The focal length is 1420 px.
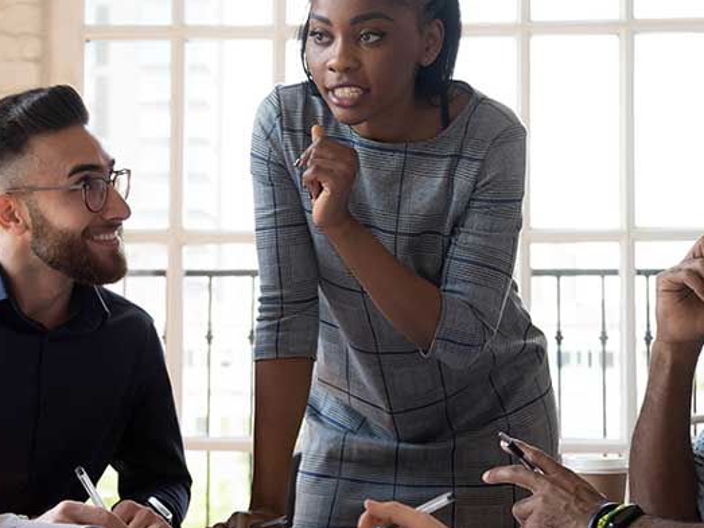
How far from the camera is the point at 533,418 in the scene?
7.18ft

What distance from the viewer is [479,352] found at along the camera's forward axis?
6.66ft

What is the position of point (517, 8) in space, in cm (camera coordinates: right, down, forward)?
(50, -77, 429)

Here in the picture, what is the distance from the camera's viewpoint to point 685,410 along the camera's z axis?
7.05 ft

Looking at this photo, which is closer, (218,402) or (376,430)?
(376,430)

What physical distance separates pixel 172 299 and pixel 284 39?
0.87m

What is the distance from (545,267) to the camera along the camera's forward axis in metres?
4.39

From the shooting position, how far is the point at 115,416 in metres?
2.40

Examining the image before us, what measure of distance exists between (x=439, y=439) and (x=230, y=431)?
8.13 feet

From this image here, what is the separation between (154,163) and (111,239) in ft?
6.35

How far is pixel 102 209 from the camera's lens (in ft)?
8.27

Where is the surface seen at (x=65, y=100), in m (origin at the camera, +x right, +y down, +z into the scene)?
(-0.53, -0.30, 2.61)

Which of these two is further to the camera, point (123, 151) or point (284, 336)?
point (123, 151)

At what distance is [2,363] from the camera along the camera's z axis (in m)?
2.31

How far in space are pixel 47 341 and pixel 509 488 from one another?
2.65 ft

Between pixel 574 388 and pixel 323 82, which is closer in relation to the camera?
pixel 323 82

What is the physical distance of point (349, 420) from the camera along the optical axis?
2.14 m

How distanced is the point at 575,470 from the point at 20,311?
95 cm

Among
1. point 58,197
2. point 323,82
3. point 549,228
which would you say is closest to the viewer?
point 323,82

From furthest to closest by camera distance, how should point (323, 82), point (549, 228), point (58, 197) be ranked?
point (549, 228) → point (58, 197) → point (323, 82)

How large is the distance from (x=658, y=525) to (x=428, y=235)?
57cm

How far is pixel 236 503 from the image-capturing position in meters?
4.78

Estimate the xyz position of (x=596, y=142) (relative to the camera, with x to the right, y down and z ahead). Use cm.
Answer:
(74, -37, 428)
